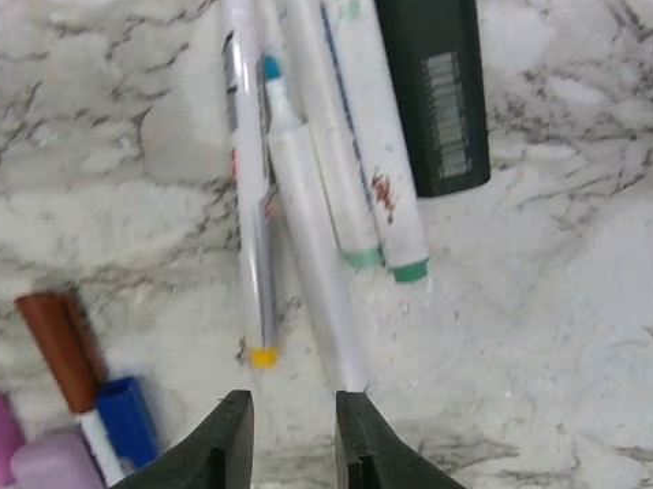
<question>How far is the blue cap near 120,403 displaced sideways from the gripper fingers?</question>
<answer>5.8 cm to the left</answer>
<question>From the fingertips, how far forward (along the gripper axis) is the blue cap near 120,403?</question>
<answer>~2.2 cm</answer>
